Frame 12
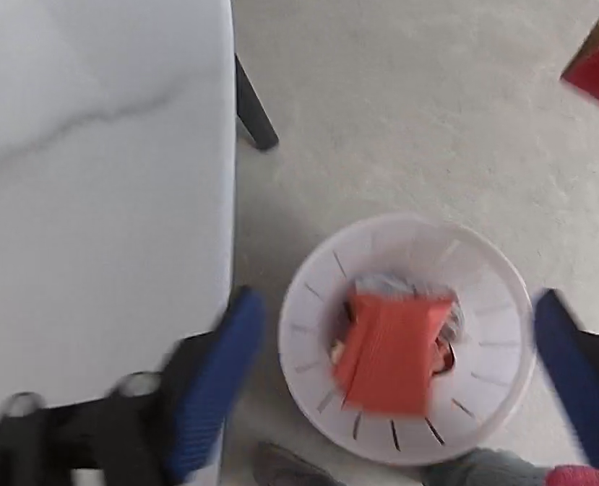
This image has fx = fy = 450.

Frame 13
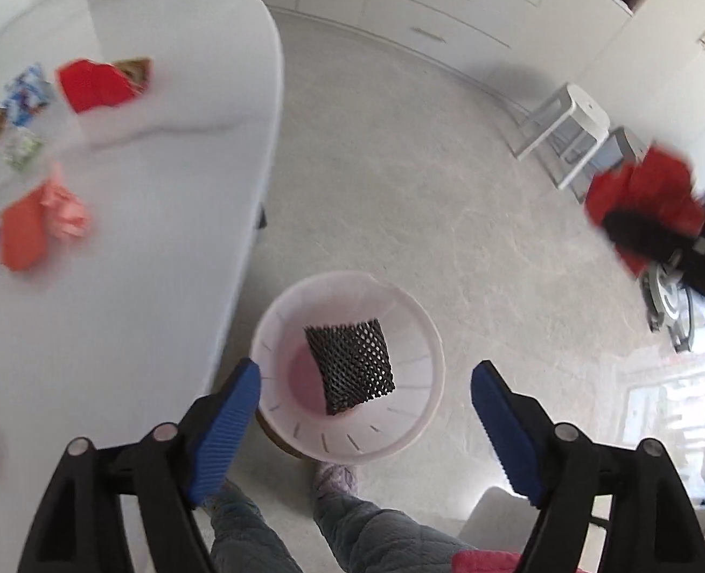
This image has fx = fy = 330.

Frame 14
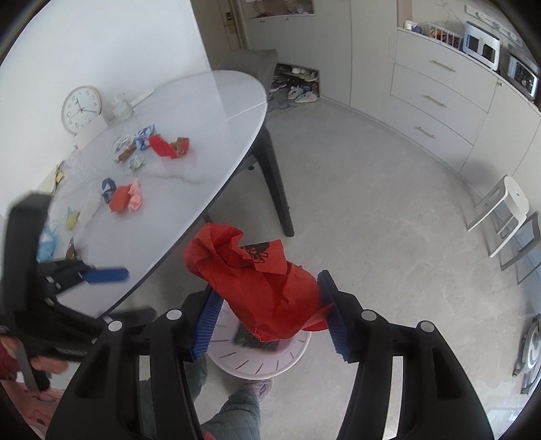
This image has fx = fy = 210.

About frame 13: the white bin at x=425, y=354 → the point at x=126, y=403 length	357 millimeters
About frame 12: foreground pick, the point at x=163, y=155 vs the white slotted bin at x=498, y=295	the point at x=163, y=155
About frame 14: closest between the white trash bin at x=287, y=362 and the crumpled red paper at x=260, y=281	the crumpled red paper
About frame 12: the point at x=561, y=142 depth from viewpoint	946 millimeters
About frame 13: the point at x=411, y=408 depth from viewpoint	427 millimeters
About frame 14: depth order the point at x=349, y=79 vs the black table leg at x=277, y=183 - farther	the point at x=349, y=79
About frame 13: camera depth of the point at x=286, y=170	1071 millimeters
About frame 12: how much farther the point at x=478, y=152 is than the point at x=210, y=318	759 millimeters
